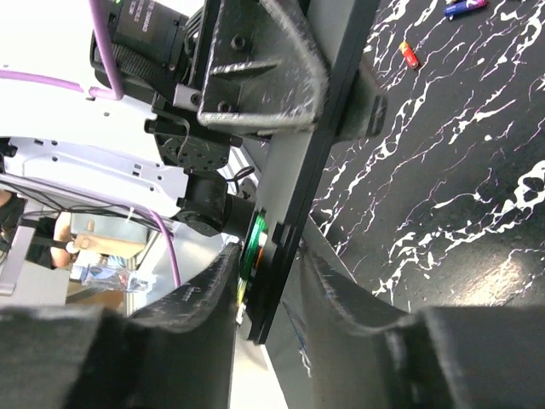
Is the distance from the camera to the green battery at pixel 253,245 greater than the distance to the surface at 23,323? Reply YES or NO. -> YES
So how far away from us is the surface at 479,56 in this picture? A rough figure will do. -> about 34 centimeters
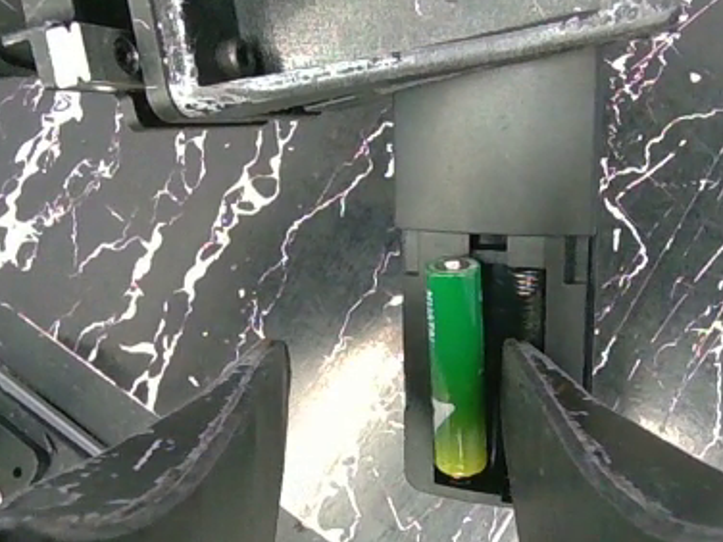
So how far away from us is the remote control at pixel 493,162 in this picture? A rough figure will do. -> about 13 centimeters
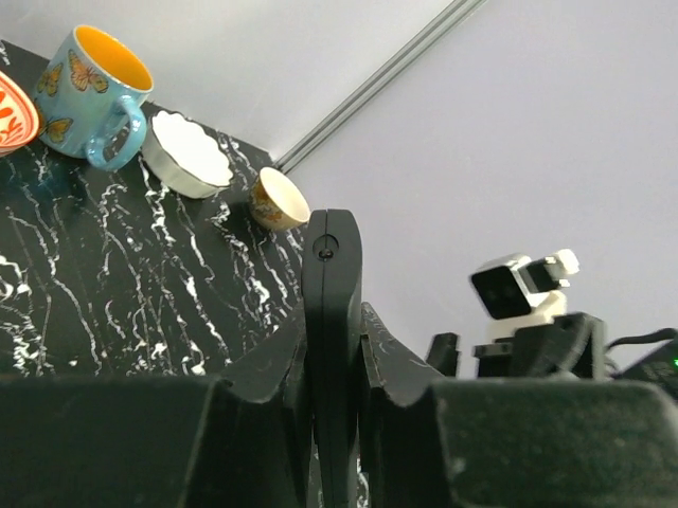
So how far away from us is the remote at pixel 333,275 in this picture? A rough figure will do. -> about 9 centimeters
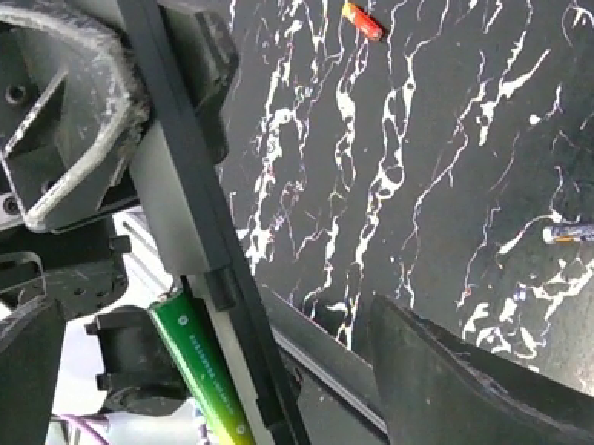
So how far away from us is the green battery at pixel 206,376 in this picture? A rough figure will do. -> about 14 centimeters
